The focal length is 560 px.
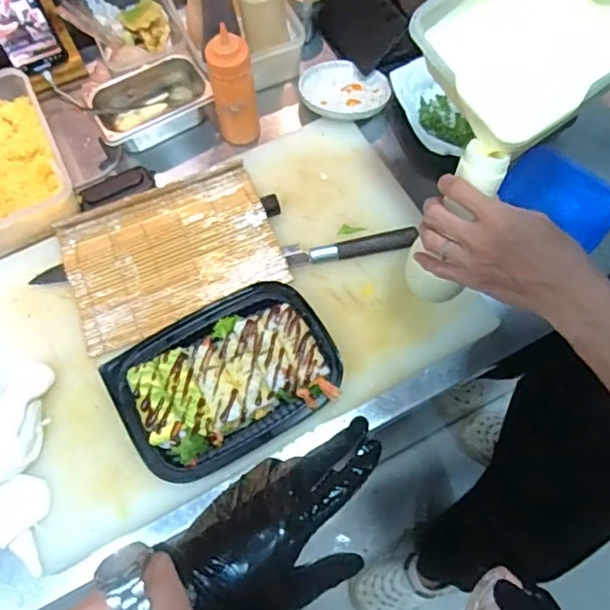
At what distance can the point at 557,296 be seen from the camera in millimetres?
454

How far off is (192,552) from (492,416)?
117.2 cm

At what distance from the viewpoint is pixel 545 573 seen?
34.31 inches

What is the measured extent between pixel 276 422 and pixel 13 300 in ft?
1.224

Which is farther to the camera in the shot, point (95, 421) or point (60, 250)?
point (60, 250)

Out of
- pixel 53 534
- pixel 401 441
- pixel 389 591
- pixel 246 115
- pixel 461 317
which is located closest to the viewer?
pixel 53 534

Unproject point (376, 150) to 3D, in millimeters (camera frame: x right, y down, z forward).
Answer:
(104, -225, 811)

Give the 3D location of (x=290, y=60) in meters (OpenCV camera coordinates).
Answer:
(-0.021, -0.362, 0.825)

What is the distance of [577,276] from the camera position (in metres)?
0.446

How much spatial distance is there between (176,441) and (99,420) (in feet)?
0.342

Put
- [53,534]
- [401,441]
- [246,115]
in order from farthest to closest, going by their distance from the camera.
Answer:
[401,441], [246,115], [53,534]

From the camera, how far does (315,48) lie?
89.2 centimetres

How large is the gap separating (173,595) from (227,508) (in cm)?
5.9

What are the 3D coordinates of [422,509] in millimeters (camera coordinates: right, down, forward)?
(292, 507, 1395)

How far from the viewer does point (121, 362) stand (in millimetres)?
655

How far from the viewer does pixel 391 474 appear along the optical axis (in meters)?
1.419

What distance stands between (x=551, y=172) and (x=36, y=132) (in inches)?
28.96

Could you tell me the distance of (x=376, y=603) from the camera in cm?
128.0

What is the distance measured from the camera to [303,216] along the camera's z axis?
75.6 centimetres

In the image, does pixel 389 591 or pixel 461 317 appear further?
pixel 389 591

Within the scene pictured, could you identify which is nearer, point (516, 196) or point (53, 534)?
point (53, 534)

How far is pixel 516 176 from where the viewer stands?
30.83 inches

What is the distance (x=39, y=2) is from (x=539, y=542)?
3.550 ft
